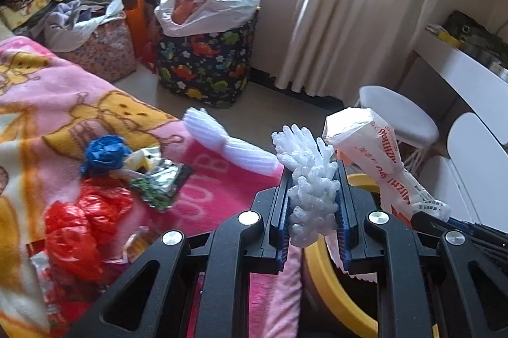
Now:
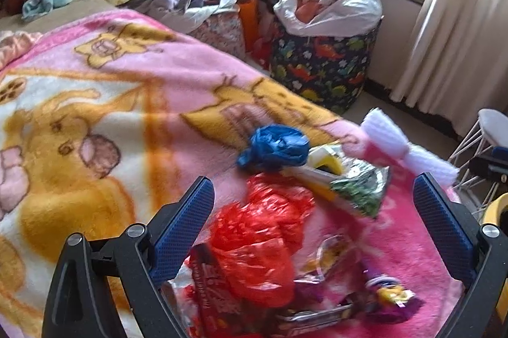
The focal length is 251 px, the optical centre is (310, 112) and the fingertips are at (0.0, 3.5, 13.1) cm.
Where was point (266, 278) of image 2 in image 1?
[70, 254]
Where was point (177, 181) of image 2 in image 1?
[41, 192]
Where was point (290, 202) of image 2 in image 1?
[103, 199]
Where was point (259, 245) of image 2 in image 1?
[64, 230]
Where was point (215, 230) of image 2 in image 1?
[45, 222]
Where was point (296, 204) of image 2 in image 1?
[111, 201]
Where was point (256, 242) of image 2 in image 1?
[63, 228]
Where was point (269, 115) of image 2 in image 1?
[105, 127]
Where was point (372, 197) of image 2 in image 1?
[160, 192]
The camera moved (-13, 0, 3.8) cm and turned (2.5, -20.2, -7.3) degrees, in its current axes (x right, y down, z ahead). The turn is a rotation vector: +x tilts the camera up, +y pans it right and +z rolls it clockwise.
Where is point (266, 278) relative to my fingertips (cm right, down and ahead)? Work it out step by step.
Match in image 1: (70, 254)
Lens distortion: too large to triangulate
Depth ≈ 11.6 cm
Right of the camera ≈ -2.5 cm
Down from the camera ≈ 9.4 cm
Offset = (right, down, depth) - fingertips = (-2.5, 9.4, 11.6) - (0.0, 3.5, 13.1) = (-2.5, 5.9, -1.5) cm
If I closed now, would that point be between the fingertips? no
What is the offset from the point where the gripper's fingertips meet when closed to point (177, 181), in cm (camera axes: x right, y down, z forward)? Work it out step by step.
Match in image 1: (41, 192)
Lens distortion: too large to triangulate
Depth ≈ 20.4 cm
Right of the camera ≈ -12.4 cm
Down from the camera ≈ 6.5 cm
Offset = (right, down, depth) - fingertips = (-12.4, 6.5, 20.4) - (0.0, 3.5, 13.1) = (-12.4, 3.0, 7.3) cm
If I closed now, would that point be between the fingertips? no
